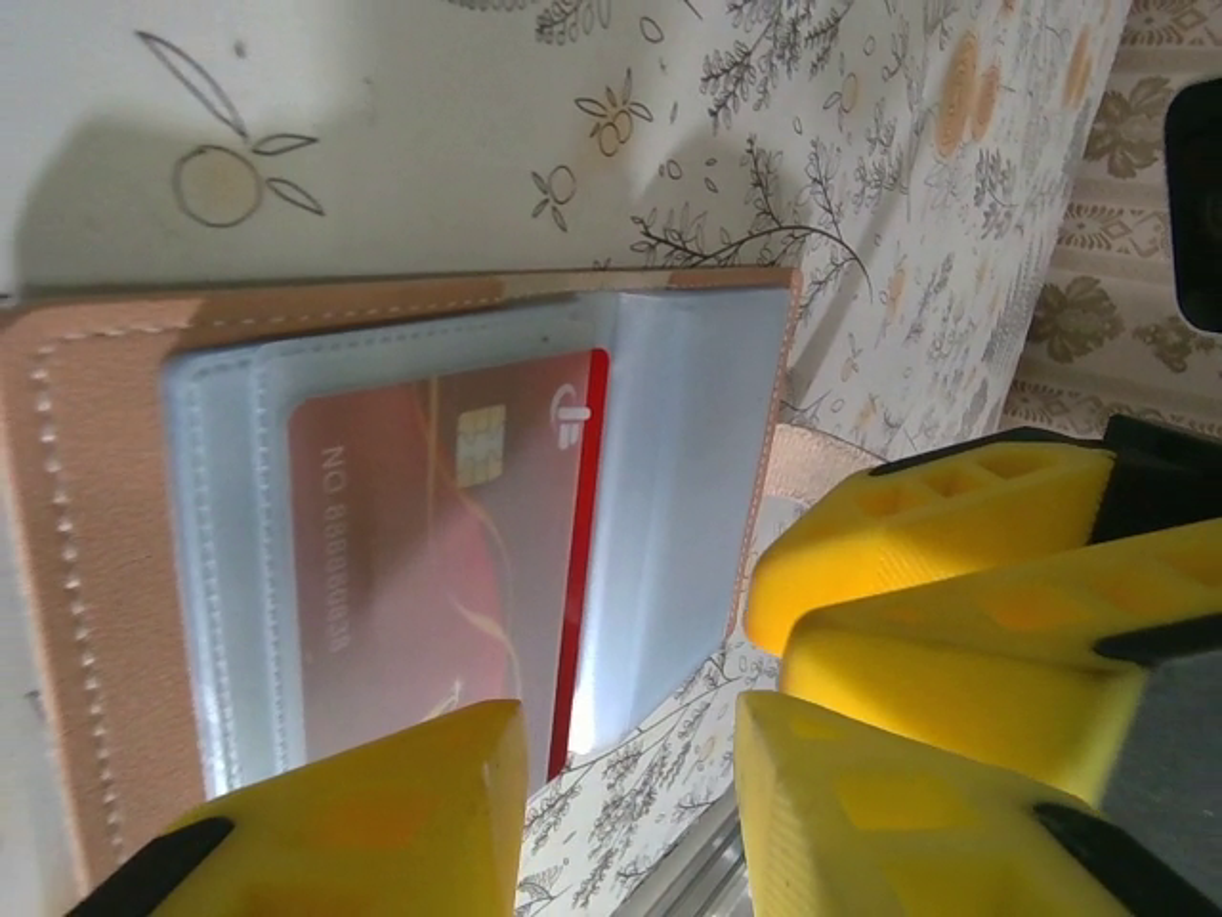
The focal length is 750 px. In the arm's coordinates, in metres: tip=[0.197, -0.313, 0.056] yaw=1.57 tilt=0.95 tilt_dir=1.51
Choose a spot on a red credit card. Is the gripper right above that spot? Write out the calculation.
Red credit card: pixel (438, 554)
Where the gripper would land: (457, 636)
Error right in the picture ≈ -0.001 m
Error up in the picture ≈ 0.015 m
Picture right, in the arm's axes = (cos(yaw), sin(yaw)) = (cos(1.57), sin(1.57)) = (0.001, 1.000)
Picture up, in the arm's axes = (-sin(yaw), cos(yaw)) = (-1.000, 0.001)
Move = error right * picture right + error up * picture up = -0.001 * (0.001, 1.000) + 0.015 * (-1.000, 0.001) = (-0.015, -0.001) m
Target = tip + move = (0.197, -0.313) + (-0.015, -0.001) = (0.182, -0.314) m
Length of the move = sqrt((-0.015)^2 + (-0.001)^2) = 0.015 m
Lined up (within 0.02 m)? 0.015 < 0.02, so yes
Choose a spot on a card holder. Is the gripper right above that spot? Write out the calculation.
Card holder: pixel (86, 574)
Where the gripper would land: (457, 636)
Error right in the picture ≈ -0.037 m
Error up in the picture ≈ 0.032 m
Picture right, in the arm's axes = (cos(yaw), sin(yaw)) = (cos(1.57), sin(1.57)) = (0.001, 1.000)
Picture up, in the arm's axes = (-sin(yaw), cos(yaw)) = (-1.000, 0.001)
Move = error right * picture right + error up * picture up = -0.037 * (0.001, 1.000) + 0.032 * (-1.000, 0.001) = (-0.032, -0.037) m
Target = tip + move = (0.197, -0.313) + (-0.032, -0.037) = (0.165, -0.350) m
Length of the move = sqrt((-0.032)^2 + (-0.037)^2) = 0.049 m
Lined up (within 0.02 m)? 0.049 >= 0.02, so no
